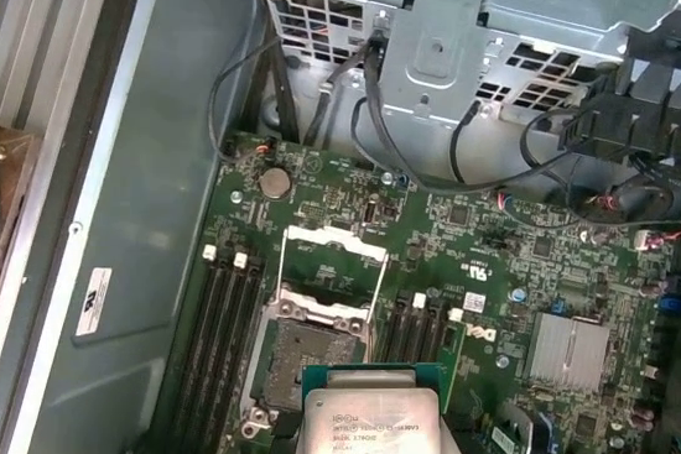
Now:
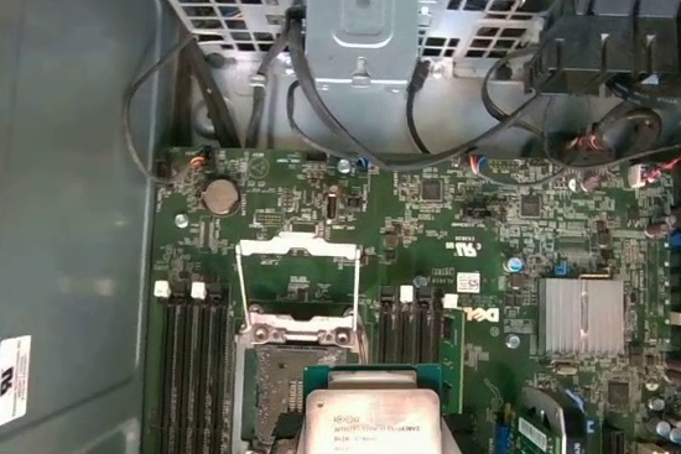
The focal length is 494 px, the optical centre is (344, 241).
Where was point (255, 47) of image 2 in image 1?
[330, 59]
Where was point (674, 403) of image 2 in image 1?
[632, 445]
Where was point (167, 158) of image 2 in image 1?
[235, 140]
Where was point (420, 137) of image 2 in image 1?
[458, 167]
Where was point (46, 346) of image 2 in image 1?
[117, 281]
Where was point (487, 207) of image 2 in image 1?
[504, 240]
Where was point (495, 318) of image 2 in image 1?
[492, 338]
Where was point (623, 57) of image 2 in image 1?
[647, 138]
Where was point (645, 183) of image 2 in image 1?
[648, 248]
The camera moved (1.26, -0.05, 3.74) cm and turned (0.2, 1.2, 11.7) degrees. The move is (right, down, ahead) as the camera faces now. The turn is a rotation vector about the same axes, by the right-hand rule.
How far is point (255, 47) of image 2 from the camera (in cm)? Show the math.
Same point in image 1: (330, 59)
Lens distortion: small
With the camera's turn undone = (330, 59) rotated by (-0.2, -1.2, -11.7) degrees = (283, 68)
Shift in x = 283 - 255 = 28 px
Pixels from centre = 283 - 344 = -61 px
Depth = (focal length * move right - pixels from centre * move ahead) / shift = (494 * 1.26 - (-61) * 3.74) / 28 = (622.44 - (-228.14)) / 28 = 850.58 / 28 = 30.4 cm
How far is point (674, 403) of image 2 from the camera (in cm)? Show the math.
Same point in image 1: (632, 445)
Lens distortion: small
With the camera's turn undone = (632, 445) rotated by (-0.2, -1.2, -11.7) degrees = (654, 383)
Shift in x = 654 - 674 = -20 px
Pixels from centre = 654 - 344 = 310 px
Depth = (focal length * move right - pixels from centre * move ahead) / shift = (494 * 1.26 - 310 * 3.74) / (-20) = (622.44 - 1159.4) / (-20) = -536.96 / (-20) = 26.8 cm
